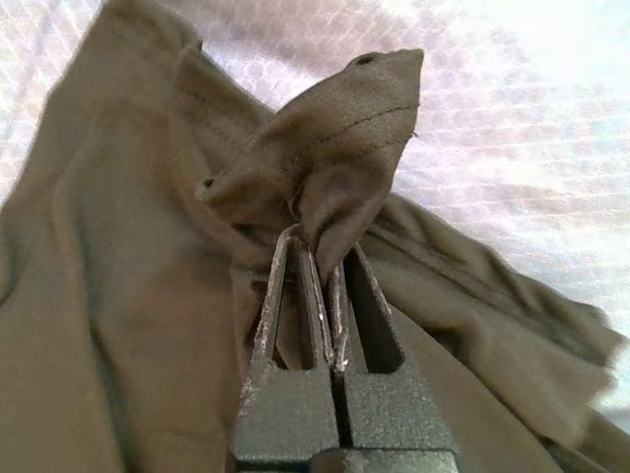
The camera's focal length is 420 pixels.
Prompt: For this image, determine the depth of the surface at column 90, row 145.
A. 0.055 m
B. 0.101 m
C. 0.185 m
D. 0.340 m
Response: C

Prompt: distance from camera to the surface at column 579, row 246?
A. 0.360 m
B. 0.210 m
Response: B

Prompt: Seen from the camera, which is farther off, the surface at column 377, row 422 or the surface at column 475, row 375?
A. the surface at column 475, row 375
B. the surface at column 377, row 422
Response: A

